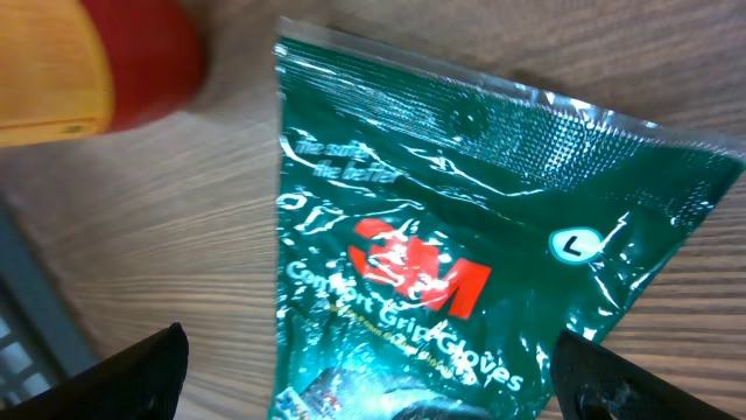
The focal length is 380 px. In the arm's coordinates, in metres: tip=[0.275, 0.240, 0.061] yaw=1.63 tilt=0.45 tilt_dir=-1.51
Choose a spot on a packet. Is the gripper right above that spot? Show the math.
Packet: at (491, 204)
Where the gripper would land: (435, 245)
Error right in the image ≈ 0.017 m
Error up in the image ≈ 0.019 m
Image right, in the arm's axes = (cos(yaw), sin(yaw)) = (cos(1.63), sin(1.63)) = (-0.059, 0.998)
Image up, in the arm's axes = (-sin(yaw), cos(yaw)) = (-0.998, -0.059)
Move = error right · image right + error up · image up = 0.017 · (-0.059, 0.998) + 0.019 · (-0.998, -0.059) = (-0.020, 0.016) m
Goal = tip + move = (0.275, 0.240) + (-0.020, 0.016) = (0.255, 0.256) m
Length of the move = √((-0.020)² + 0.016²) = 0.026 m
Lined up (within 0.02 m)? 0.026 ≥ 0.02, so no
